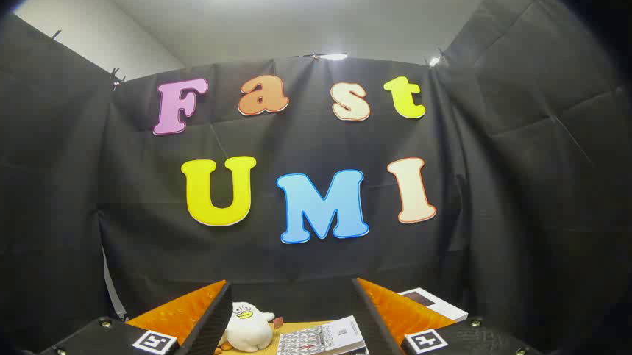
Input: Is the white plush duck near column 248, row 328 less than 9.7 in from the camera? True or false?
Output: false
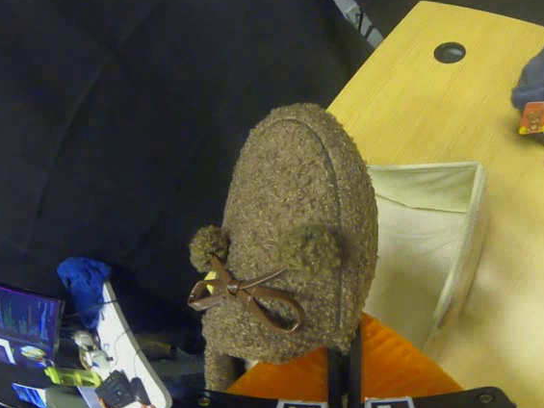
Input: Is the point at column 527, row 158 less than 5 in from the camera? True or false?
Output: false
